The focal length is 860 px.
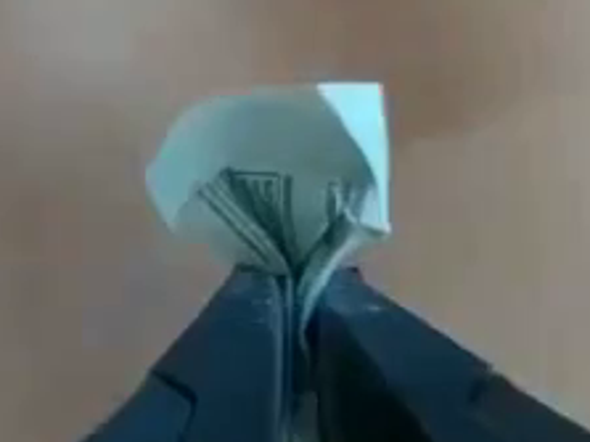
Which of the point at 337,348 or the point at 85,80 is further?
the point at 85,80

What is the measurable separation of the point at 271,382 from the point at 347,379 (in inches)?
0.47

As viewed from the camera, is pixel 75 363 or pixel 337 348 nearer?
pixel 337 348

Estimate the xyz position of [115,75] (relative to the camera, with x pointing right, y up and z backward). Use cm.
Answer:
(-2.6, 2.1, -12.0)

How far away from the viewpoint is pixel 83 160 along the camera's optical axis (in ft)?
0.396

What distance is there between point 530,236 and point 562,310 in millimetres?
12

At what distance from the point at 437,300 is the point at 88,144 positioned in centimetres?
5.5

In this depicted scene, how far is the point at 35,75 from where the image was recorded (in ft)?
0.389

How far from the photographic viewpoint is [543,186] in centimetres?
12.8

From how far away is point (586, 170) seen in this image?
12.8 cm

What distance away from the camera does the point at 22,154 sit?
0.120 metres

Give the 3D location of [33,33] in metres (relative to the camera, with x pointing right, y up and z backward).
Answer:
(-0.037, 0.027, -0.118)

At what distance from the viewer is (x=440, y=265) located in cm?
12.7

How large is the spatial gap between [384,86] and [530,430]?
66mm

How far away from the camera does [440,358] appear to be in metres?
0.082

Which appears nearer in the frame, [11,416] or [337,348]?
[337,348]

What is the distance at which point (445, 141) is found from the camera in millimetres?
126

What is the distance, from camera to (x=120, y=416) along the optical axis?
0.226 feet

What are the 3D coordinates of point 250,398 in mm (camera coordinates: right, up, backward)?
(-4, -15, -73)

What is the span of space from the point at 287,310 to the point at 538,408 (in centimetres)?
3.4
